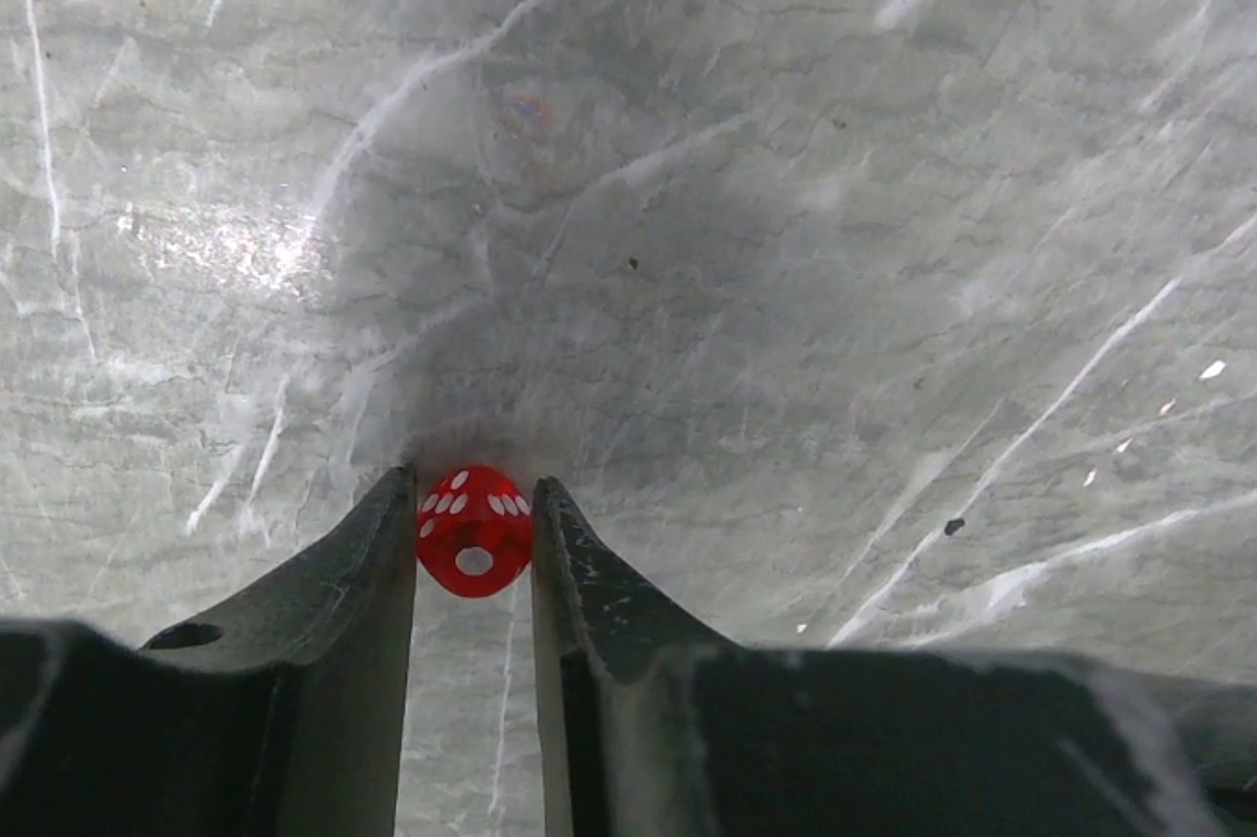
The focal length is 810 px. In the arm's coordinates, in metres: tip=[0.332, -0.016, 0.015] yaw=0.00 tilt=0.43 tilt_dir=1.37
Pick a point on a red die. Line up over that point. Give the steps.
Red die: at (473, 519)
Spot straight below the gripper: (480, 489)
Error right in the image ≈ -0.001 m
Error up in the image ≈ 0.000 m
Image right, in the arm's axes = (cos(yaw), sin(yaw)) = (cos(0.00), sin(0.00)) = (1.000, 0.000)
Image up, in the arm's axes = (-sin(yaw), cos(yaw)) = (0.000, 1.000)
Move = error right * image right + error up * image up = -0.001 * (1.000, 0.000) + 0.000 * (0.000, 1.000) = (-0.001, 0.000) m
Target = tip + move = (0.332, -0.016) + (-0.001, 0.000) = (0.331, -0.016) m
Length of the move = sqrt((-0.001)^2 + 0.000^2) = 0.001 m
Lined up already (within 0.02 m)? 0.001 < 0.02, so yes
